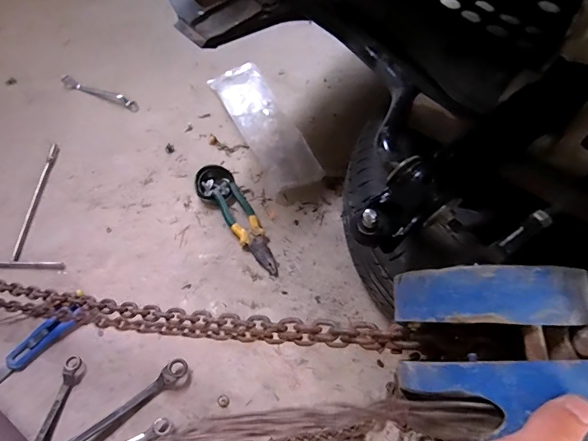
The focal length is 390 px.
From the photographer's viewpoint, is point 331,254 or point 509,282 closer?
point 509,282

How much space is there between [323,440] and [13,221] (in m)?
0.686

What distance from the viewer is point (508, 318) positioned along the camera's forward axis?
0.275 metres

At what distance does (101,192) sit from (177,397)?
443 mm

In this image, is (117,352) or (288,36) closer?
(117,352)

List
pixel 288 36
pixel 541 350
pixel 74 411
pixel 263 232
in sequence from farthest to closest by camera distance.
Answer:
pixel 288 36, pixel 263 232, pixel 74 411, pixel 541 350

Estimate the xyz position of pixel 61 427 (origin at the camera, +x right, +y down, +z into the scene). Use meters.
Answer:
(-0.342, 0.306, 0.526)

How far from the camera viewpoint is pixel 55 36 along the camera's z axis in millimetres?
1033

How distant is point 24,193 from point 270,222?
50.5 cm

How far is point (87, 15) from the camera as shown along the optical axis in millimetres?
1087

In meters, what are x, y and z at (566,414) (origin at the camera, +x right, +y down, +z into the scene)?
(0.159, 0.115, 0.242)

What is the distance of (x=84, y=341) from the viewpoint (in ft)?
1.961

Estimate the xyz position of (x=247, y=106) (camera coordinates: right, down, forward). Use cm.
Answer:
(-10.6, -25.4, 87.1)

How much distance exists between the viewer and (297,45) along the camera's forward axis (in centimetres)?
104.2

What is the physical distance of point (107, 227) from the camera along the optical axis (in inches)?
28.41

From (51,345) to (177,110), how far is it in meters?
0.579

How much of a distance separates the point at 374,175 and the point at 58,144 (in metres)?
0.699

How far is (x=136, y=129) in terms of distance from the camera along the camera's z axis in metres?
0.866

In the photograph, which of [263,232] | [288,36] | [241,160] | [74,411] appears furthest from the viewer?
[288,36]

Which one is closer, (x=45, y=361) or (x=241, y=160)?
(x=45, y=361)

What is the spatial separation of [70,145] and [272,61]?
53.3 cm

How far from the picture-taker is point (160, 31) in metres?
1.047

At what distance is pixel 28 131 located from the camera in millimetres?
866
